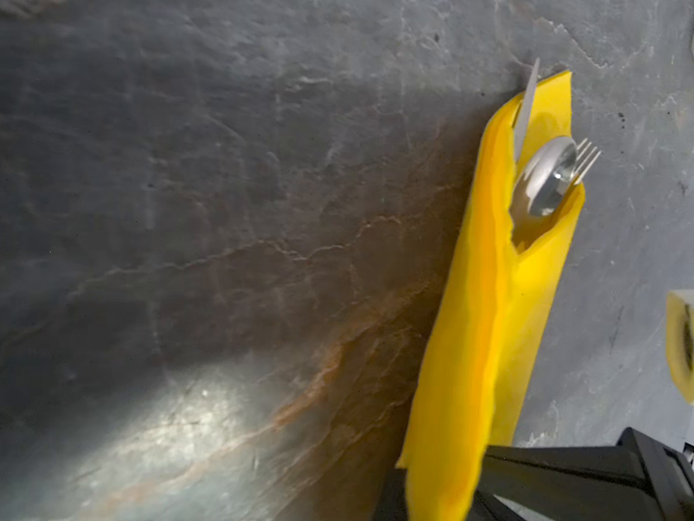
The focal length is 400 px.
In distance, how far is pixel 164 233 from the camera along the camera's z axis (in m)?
0.102

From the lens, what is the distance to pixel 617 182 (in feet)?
0.759

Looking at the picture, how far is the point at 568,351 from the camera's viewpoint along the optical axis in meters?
0.235

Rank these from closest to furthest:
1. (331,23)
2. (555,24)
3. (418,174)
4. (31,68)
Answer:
(31,68), (331,23), (418,174), (555,24)

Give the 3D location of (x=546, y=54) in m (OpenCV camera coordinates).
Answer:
(0.089, -0.085, 0.169)

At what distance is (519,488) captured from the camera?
143 mm

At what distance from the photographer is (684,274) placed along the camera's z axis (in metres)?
0.352

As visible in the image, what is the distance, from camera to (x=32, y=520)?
3.93 inches

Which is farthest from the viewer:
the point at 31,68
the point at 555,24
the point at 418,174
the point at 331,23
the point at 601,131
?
the point at 601,131

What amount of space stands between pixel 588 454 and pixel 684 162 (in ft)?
0.880

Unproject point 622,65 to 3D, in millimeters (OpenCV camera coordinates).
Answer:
(155, -103, 208)

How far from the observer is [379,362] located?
147 millimetres

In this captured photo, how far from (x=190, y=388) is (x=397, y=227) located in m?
0.077

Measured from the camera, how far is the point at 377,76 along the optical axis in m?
0.125

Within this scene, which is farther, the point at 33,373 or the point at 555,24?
the point at 555,24

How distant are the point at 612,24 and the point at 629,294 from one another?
7.04 inches

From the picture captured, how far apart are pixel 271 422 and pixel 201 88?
0.089 m

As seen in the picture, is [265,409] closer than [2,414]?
No

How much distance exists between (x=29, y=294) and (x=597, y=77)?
24.2 cm

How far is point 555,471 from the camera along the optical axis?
147 mm

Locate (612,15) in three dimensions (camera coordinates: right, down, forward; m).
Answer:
(0.138, -0.119, 0.192)

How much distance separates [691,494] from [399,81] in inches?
7.05

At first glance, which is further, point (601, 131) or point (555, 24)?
point (601, 131)
